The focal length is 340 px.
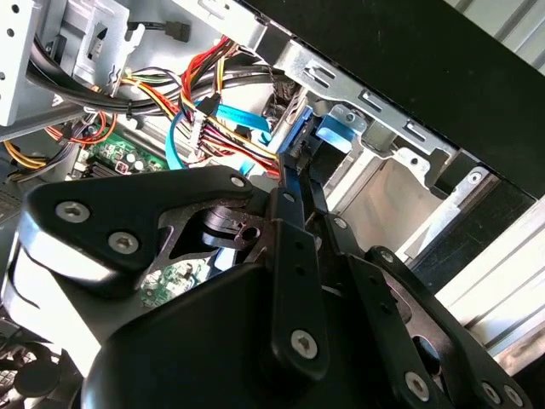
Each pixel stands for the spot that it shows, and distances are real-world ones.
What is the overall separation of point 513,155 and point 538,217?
0.838 ft

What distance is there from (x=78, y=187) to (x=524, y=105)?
150mm

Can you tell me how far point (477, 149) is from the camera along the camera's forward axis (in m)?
0.132

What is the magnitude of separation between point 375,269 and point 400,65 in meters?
0.075

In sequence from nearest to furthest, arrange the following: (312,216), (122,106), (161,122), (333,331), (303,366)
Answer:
1. (303,366)
2. (333,331)
3. (312,216)
4. (122,106)
5. (161,122)

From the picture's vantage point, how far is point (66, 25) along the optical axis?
0.913 feet

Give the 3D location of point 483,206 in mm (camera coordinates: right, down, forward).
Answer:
(90, 2, 142)

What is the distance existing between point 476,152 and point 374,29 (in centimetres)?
6.3

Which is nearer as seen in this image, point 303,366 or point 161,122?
point 303,366

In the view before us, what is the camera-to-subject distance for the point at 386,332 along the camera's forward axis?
0.257 feet

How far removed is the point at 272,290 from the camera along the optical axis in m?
0.075

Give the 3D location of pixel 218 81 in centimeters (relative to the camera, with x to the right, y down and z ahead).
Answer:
(-3.5, -8.0, 22.1)

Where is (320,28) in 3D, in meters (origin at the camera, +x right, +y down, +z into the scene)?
(0.018, -0.062, 0.119)

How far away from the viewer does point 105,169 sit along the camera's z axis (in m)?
0.320

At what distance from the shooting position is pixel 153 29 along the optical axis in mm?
278

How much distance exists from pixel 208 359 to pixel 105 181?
5.0cm

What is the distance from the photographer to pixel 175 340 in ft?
0.205

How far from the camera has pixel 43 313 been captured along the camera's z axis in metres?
0.075

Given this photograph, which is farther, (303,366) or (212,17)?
(212,17)

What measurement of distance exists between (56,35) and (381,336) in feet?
1.105

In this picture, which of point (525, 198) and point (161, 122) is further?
point (161, 122)

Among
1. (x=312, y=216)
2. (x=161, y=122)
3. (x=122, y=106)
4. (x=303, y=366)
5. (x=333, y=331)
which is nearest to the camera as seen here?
(x=303, y=366)

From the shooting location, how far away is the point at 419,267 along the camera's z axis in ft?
0.514
